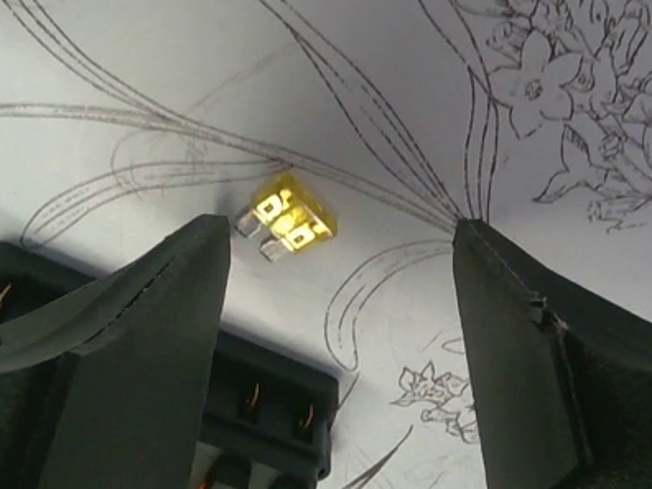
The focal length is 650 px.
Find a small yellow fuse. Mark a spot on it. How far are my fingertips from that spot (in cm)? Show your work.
Where the fingertips would meet: pixel (326, 232), depth ≈ 14.9 cm
Small yellow fuse: pixel (285, 214), depth ≈ 15.1 cm
Ahead = object depth - fingertip depth = 15.1 - 14.9 = 0.2 cm
Right of the fingertips ≈ -1.0 cm
Down from the fingertips ≈ -0.4 cm
Distance = √(ahead² + right² + down²) = √(0.2² + (-1.0)² + (-0.4)²) = 1.1 cm
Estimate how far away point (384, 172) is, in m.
0.15
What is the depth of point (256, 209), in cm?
15.1
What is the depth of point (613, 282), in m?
0.17
